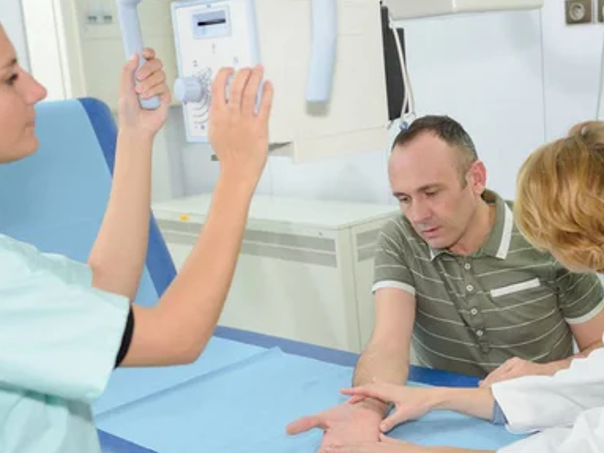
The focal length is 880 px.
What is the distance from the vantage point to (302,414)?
1.51 m

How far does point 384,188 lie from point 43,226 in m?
1.18

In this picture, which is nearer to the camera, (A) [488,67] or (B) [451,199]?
(B) [451,199]

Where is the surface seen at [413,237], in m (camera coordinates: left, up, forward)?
(-0.23, -0.02, 1.83)

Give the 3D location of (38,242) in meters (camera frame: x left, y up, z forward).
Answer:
(0.59, -0.04, 2.03)

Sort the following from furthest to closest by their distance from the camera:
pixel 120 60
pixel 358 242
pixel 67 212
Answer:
pixel 120 60 > pixel 358 242 > pixel 67 212

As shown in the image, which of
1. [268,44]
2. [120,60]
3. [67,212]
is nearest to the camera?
[268,44]

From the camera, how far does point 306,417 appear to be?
4.66ft

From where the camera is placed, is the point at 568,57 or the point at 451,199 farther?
the point at 568,57

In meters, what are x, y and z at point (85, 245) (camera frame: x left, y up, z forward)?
(0.50, -0.04, 2.09)

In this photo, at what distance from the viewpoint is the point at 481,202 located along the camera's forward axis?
180 cm

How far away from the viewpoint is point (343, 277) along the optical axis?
2561 mm

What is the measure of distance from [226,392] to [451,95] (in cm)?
126

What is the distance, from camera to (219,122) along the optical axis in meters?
1.13

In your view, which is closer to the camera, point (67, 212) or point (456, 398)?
point (456, 398)

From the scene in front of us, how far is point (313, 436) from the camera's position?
140 centimetres

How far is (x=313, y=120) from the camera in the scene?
1.29 m

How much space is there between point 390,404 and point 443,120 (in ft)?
2.07

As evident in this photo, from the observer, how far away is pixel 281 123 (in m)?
1.26

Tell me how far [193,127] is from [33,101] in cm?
30

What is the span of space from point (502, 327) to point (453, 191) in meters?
0.29

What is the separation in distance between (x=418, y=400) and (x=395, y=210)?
1.32 meters

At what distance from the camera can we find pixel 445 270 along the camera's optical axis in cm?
178
